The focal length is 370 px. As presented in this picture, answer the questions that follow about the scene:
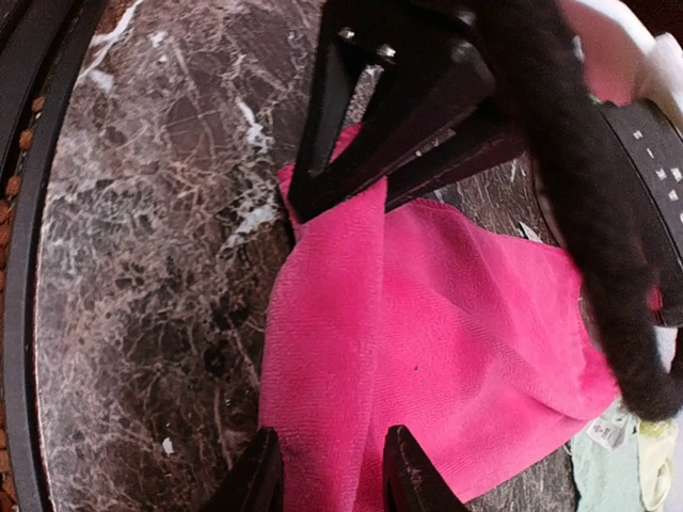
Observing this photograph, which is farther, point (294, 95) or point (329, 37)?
point (294, 95)

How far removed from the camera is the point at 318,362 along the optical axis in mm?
100

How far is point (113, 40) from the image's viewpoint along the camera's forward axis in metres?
0.13

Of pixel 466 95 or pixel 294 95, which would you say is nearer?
pixel 466 95

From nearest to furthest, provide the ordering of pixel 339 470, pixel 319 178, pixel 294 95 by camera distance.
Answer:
pixel 339 470 → pixel 319 178 → pixel 294 95

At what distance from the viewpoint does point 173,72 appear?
0.14 metres

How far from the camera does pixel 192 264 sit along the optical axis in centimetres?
12.2

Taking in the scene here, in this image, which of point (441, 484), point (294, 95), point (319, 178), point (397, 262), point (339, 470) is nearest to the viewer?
point (441, 484)

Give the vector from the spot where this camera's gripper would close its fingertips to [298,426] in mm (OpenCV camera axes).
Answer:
(-10, -5, 1)

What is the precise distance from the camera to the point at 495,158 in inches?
4.57

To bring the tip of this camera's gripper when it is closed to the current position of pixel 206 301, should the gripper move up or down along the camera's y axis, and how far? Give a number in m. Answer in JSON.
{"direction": "up", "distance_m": 0.037}

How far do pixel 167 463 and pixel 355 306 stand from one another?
78 millimetres

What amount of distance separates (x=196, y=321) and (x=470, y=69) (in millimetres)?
110

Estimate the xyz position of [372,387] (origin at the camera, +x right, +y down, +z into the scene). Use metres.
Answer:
(0.012, 0.038, 0.102)

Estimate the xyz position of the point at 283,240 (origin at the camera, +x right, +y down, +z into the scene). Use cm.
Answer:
(-1.9, -0.7, 14.6)

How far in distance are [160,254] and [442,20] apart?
111 millimetres

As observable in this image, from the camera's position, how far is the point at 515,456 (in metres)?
0.16

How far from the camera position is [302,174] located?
124 millimetres

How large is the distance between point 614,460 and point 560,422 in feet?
0.57

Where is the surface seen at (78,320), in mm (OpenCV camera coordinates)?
(-79, 20, 94)

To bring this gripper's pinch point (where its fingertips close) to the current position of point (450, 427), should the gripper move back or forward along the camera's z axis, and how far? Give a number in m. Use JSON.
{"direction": "forward", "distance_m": 0.047}

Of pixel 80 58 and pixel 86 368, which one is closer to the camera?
pixel 86 368

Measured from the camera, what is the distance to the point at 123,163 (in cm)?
11.8

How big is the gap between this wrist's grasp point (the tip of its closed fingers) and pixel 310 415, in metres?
0.01

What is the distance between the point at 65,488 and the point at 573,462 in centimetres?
31.5

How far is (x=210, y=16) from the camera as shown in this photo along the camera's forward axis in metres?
0.17

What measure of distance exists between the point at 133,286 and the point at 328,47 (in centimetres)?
10.2
